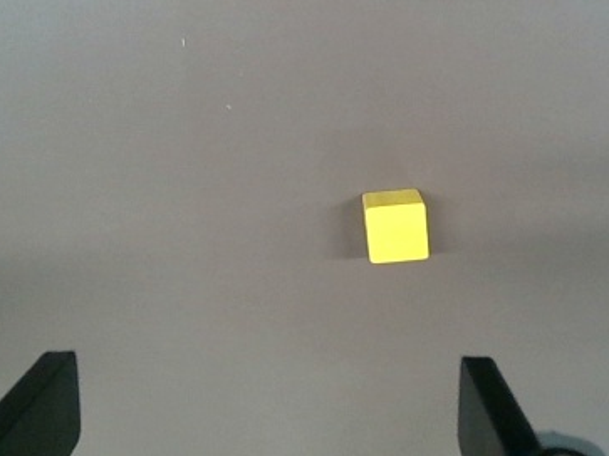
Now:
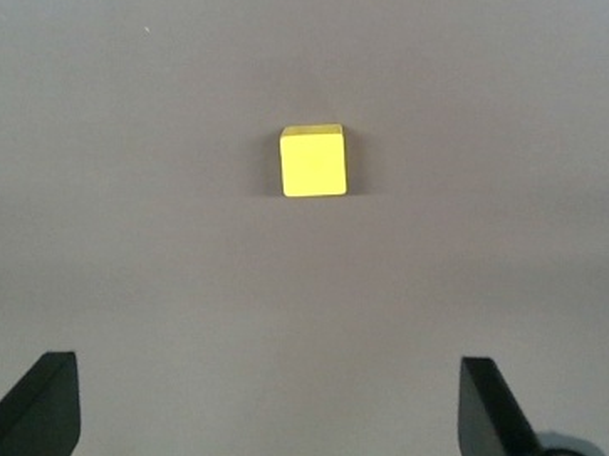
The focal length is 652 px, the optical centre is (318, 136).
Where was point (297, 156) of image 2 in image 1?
[381, 225]
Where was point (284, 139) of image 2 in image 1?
[369, 209]
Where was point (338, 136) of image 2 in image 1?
[420, 205]
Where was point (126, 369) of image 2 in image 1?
[216, 425]
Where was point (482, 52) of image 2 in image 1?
[549, 116]
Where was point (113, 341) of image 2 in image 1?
[202, 399]
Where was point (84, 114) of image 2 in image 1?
[171, 189]
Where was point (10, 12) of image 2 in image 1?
[98, 96]
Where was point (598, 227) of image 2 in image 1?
out of view
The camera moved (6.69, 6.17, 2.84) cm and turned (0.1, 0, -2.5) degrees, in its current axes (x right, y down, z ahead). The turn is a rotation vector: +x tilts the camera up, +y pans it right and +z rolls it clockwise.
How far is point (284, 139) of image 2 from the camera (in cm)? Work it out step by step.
Match in image 1: (369, 209)
Lens distortion: small
Without the rotation = (369, 209) rotated by (-0.1, 0, 2.5) degrees = (366, 212)
Shift in x = 366 - 284 = 82 px
Pixels from centre = 366 - 318 = 48 px
Depth = (focal length * move right - pixels from centre * move ahead) / shift = (652 * 6.69 - 48 * 2.84) / 82 = (4361.88 - 136.32) / 82 = 4225.56 / 82 = 51.5 cm
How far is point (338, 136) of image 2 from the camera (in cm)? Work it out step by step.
Match in image 1: (420, 205)
Lens distortion: small
Without the rotation = (420, 205) rotated by (-0.1, 0, 2.5) degrees = (417, 211)
Shift in x = 417 - 338 = 79 px
Pixels from centre = 417 - 318 = 99 px
Depth = (focal length * move right - pixels from centre * move ahead) / shift = (652 * 6.69 - 99 * 2.84) / 79 = (4361.88 - 281.16) / 79 = 4080.72 / 79 = 51.7 cm
